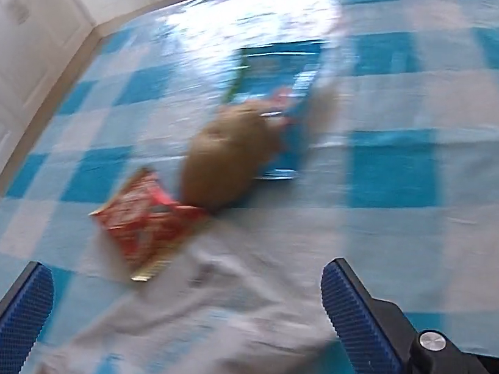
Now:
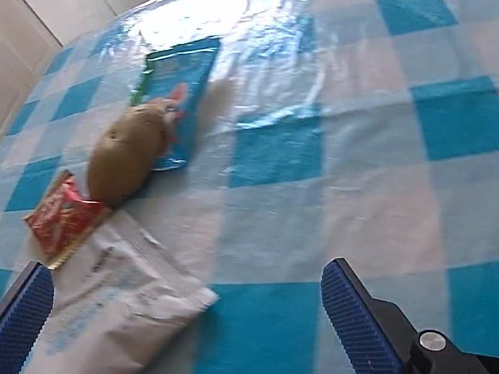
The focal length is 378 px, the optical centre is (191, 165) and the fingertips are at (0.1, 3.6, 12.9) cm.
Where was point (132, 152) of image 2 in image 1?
[240, 156]
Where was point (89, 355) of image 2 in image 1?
out of view
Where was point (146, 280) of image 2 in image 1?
[263, 303]
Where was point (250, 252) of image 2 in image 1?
[373, 279]
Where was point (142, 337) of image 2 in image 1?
[265, 367]
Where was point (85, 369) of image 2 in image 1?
out of view
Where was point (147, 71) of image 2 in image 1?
[240, 67]
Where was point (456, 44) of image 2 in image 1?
out of view
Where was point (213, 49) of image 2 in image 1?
[314, 53]
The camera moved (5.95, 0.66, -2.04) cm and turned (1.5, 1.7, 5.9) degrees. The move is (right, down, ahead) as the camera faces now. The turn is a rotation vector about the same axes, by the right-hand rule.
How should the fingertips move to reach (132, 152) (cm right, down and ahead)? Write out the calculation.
In image 1: (240, 156)
Lens distortion: small
With the camera's turn undone = (240, 156) rotated by (-1.5, -1.7, -5.9) degrees = (228, 162)
Parallax in x = 228 - 132 = 96 px
Pixels from centre = 228 - 191 = 37 px
Depth = (focal length × move right - pixels from centre × move ahead) / parallax = (378 × 5.95 - 37 × (-2.04)) / 96 = (2249.1 - (-75.48)) / 96 = 2324.58 / 96 = 24.2 cm
Right of the camera = (x - centre x) × depth / focal length = (132 - 191) × 24.2 / 378 = -3.8 cm
Down from the camera = (y - centre y) × depth / focal length = (152 - 165) × 24.2 / 378 = -0.8 cm
Offset = (right, down, depth) - fingertips = (-3.8, -0.8, 24.2) - (0.1, 3.6, 12.9) = (-3.9, -4.4, 11.3) cm
Would closing now pinch that exact spot? no
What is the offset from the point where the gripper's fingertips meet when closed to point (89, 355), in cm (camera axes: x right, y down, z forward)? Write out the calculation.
In image 1: out of view, so can't triangulate
Depth by eye ≈ 16.5 cm
Right of the camera ≈ -5.0 cm
Down from the camera ≈ 9.4 cm
Offset = (right, down, depth) - fingertips = (-5.0, 9.4, 16.5) - (0.1, 3.6, 12.9) = (-5.1, 5.8, 3.6) cm
Would closing now pinch that exact spot? no
